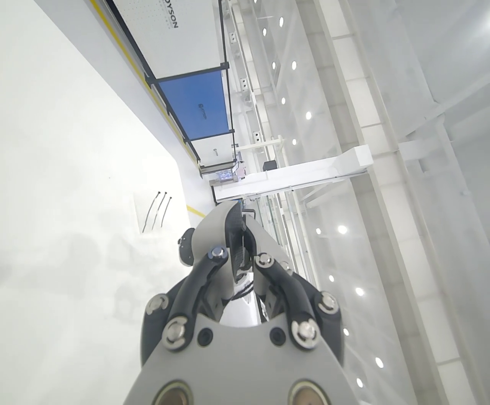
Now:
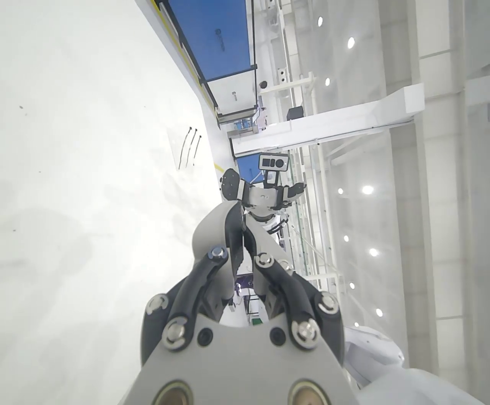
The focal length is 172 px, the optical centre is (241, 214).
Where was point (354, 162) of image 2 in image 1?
[326, 205]
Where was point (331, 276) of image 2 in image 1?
hidden
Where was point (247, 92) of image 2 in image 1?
[227, 149]
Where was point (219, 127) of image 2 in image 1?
[201, 176]
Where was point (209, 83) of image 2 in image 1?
[192, 141]
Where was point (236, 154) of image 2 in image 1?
[217, 200]
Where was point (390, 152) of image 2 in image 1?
[355, 197]
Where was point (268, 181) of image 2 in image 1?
hidden
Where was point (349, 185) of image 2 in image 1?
[325, 225]
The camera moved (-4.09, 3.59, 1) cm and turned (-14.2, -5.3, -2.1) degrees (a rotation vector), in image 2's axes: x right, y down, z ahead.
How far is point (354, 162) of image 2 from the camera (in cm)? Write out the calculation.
In image 1: (326, 205)
Lens distortion: small
Corrected for the turn = (326, 205) rotated by (14.2, 5.3, 2.1) degrees = (352, 163)
Shift in x = 352 − 354 = -2 px, too small to triangulate
Depth by eye ≈ 405.6 cm
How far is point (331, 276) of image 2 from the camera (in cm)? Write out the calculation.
In image 1: hidden, so can't triangulate
Depth by eye ≈ 523.5 cm
